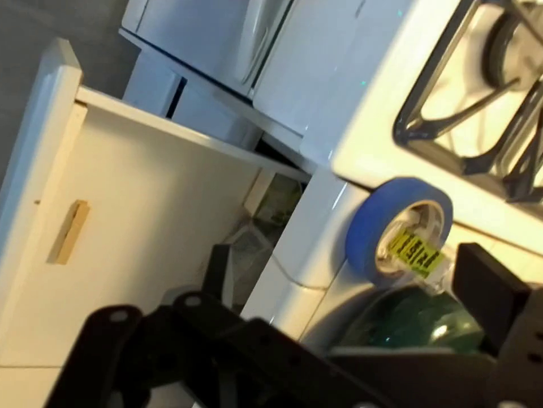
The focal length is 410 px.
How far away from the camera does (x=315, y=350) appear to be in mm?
431

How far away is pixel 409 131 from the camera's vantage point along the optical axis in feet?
1.155

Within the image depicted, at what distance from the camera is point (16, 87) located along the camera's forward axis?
0.992m

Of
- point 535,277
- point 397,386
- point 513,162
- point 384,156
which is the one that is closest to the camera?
point 397,386

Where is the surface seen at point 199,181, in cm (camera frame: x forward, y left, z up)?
(48.7, 8.4, 2.6)

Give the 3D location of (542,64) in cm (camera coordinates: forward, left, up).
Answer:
(39.1, -25.3, 13.0)

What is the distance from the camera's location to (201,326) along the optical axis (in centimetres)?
10.4

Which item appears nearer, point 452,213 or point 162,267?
point 452,213

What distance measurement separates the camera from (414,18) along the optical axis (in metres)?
0.309

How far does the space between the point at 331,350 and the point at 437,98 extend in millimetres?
267

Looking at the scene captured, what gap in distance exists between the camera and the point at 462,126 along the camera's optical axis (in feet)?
1.296

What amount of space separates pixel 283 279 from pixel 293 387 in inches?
12.63

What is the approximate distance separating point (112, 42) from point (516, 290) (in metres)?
1.111

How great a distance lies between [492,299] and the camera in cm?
13.4

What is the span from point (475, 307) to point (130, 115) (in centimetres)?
30.1

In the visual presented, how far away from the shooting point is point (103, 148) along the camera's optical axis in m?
0.421

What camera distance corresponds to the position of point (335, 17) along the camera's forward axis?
0.345 meters

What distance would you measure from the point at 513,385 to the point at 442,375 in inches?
0.64

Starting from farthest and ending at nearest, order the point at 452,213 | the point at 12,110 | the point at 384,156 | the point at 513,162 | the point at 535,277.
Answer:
1. the point at 12,110
2. the point at 535,277
3. the point at 513,162
4. the point at 452,213
5. the point at 384,156

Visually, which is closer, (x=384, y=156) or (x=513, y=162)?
(x=384, y=156)

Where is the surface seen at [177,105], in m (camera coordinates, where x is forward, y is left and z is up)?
(0.746, 0.169, 0.177)

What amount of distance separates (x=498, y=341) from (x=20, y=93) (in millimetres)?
1145

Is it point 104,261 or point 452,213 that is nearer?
point 452,213
